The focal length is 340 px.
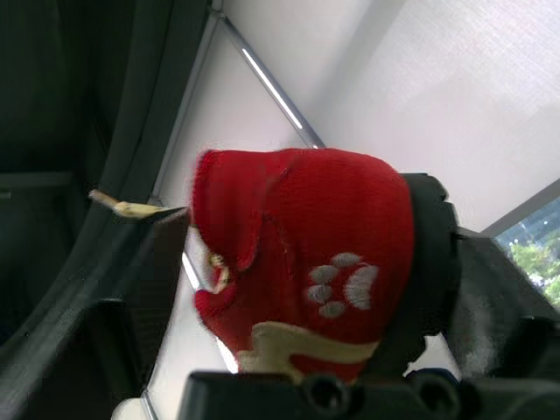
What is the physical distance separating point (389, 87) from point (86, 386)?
75.2cm

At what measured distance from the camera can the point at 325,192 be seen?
8.9 cm

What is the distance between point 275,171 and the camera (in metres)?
0.10

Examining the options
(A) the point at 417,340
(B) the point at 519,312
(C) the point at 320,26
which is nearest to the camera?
(B) the point at 519,312

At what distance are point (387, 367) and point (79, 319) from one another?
0.250 ft

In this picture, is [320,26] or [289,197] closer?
[289,197]

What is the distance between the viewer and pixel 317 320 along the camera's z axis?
0.323 ft

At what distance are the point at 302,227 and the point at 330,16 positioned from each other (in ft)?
2.66

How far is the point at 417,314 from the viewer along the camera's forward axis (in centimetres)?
8.7

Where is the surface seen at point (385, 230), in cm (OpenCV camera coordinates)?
(2.7, 0.5, 8.7)

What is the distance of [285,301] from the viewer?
0.329 ft

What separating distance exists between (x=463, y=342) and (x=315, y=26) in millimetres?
842

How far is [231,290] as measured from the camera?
10.5 cm

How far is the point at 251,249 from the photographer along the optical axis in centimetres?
10.1

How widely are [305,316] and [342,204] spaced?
0.04 metres

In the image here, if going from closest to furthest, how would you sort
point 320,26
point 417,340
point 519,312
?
point 519,312
point 417,340
point 320,26

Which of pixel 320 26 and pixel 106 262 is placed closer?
pixel 106 262

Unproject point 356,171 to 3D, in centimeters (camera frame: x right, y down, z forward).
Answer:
(2.1, -1.0, 9.3)

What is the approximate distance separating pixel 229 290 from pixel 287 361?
0.03 metres

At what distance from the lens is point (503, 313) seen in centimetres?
6.7

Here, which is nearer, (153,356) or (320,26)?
(153,356)

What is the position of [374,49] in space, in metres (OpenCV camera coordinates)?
(0.197, -0.335, 0.715)

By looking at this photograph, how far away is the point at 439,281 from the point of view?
0.277ft
